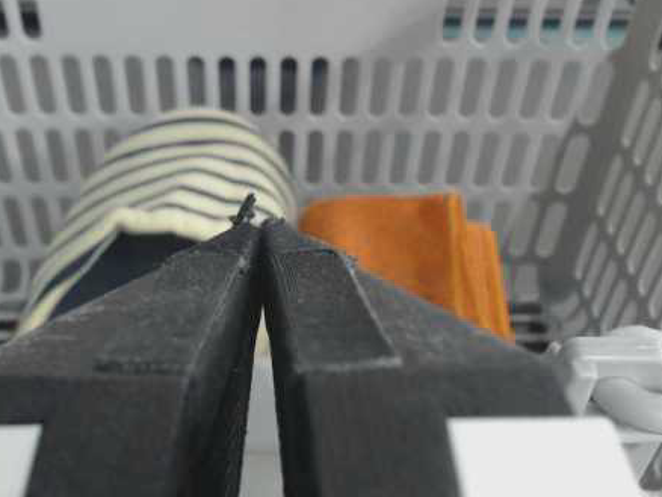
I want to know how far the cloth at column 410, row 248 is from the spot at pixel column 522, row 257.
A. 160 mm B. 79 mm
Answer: A
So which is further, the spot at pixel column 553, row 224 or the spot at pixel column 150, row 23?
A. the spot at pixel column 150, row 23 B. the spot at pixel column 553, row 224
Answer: B
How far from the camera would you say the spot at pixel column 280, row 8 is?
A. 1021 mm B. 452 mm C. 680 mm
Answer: B
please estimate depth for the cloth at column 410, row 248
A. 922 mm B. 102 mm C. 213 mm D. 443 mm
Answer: D
